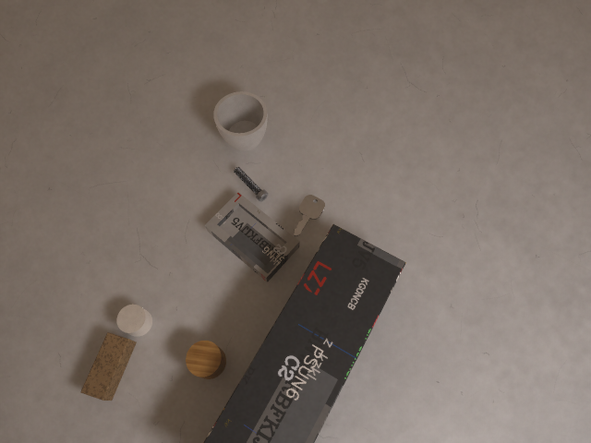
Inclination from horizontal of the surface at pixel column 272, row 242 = 1°
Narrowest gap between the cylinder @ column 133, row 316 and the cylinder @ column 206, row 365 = 49 mm
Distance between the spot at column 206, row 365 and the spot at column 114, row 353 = 82 mm
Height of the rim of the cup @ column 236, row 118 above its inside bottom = 37 mm
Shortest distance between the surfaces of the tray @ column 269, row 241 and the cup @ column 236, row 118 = 51 mm
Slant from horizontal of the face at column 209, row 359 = 0°
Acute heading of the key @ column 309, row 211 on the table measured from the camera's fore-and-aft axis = 30°
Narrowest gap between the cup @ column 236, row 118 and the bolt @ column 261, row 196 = 20 mm
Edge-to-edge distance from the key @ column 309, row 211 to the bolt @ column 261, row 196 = 34 mm
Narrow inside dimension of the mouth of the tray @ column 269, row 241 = 30 mm
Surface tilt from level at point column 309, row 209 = 0°
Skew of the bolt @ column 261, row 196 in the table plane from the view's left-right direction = 48°
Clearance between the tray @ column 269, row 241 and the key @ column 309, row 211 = 5 mm
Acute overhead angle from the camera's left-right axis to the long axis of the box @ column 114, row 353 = 73°
